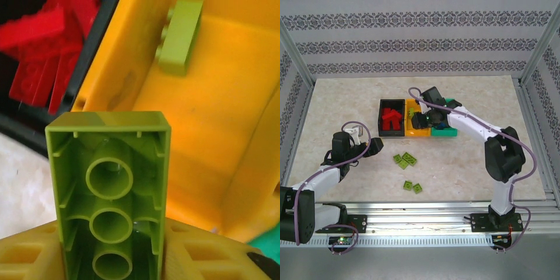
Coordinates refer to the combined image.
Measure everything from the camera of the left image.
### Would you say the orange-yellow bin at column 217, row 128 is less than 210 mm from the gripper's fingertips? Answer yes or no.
Yes

